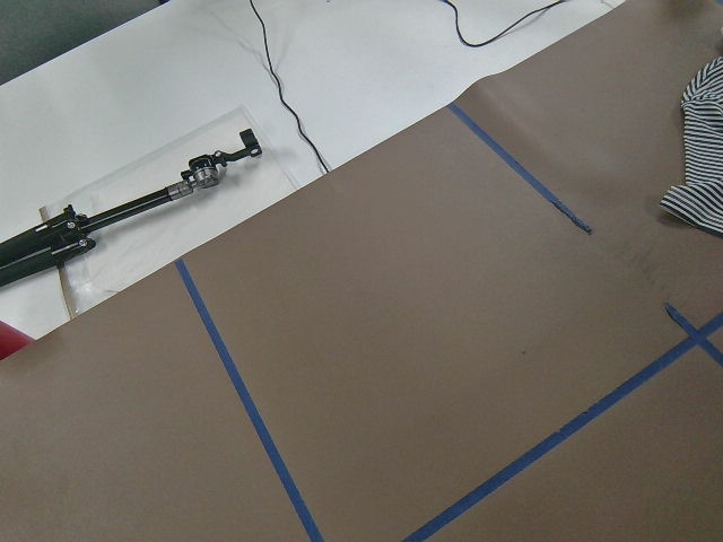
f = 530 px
Give me the depth of the point at column 53, row 339. Report lengths in cm. Tell me briefly.
=> Around 60.9 centimeters.
So how far is the point at column 461, row 259 from the point at column 53, row 339? Report lengths in cm. Tell me briefly.
=> roughly 47.8 centimeters
How far away from the viewer does the point at column 456, row 302 sit? Report lengths in cm. Tell me briefly.
=> Estimated at 55.9 centimeters.
is the camera less than 100 centimeters away from the point at column 144, row 465
=> Yes
Farther one, the point at column 50, row 166 or the point at column 97, row 306? Answer in a sentence.
=> The point at column 50, row 166 is the farther one.
Check: the point at column 461, row 259 nearer than 90 centimeters to camera?
=> Yes
what depth is the point at column 513, row 192 at
Report lengths in cm. Tell me briefly.
=> 61.4 centimeters, roughly.
